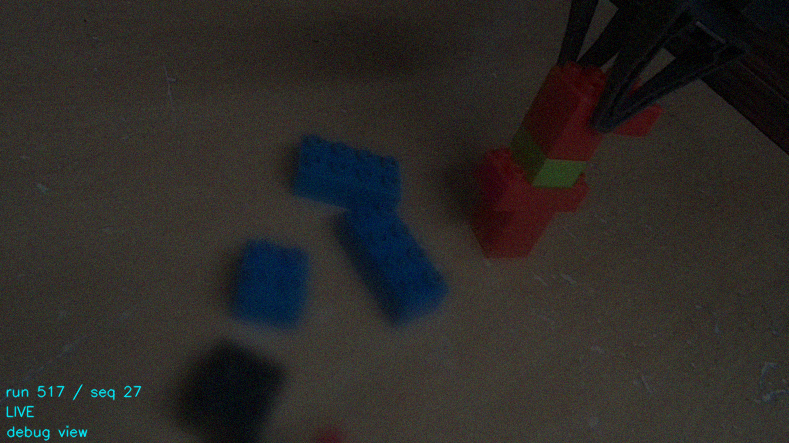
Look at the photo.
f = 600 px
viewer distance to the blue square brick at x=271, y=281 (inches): 11.0
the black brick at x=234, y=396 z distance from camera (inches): 9.4
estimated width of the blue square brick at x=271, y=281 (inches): 1.3
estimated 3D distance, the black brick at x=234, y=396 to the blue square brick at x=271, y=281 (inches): 2.2
